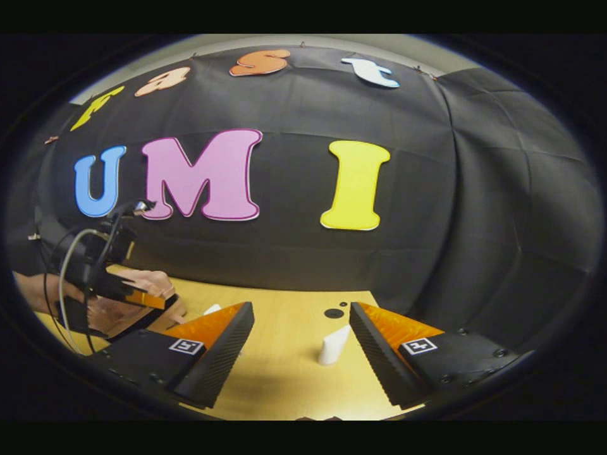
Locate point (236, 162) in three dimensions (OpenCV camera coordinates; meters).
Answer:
(-0.161, -0.183, 0.417)

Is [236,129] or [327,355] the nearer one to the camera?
[327,355]

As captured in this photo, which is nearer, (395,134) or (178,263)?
(395,134)

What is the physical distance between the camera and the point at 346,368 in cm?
27.3

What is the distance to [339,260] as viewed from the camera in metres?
0.532

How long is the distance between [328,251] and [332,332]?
0.807ft

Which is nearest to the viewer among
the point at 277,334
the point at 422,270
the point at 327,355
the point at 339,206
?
the point at 327,355

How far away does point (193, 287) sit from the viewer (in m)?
0.554

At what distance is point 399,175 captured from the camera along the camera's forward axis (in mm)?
450

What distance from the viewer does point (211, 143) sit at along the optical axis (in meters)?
0.392

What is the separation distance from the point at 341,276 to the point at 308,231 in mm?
196

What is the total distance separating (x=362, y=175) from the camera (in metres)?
0.446

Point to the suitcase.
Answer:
(114, 313)

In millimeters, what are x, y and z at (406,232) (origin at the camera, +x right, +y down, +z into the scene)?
(308, 10, 509)

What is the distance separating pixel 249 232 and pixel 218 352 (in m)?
0.437

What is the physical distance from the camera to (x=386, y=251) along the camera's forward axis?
528mm

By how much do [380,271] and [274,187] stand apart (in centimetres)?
42.3

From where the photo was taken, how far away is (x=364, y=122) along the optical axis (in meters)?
0.401
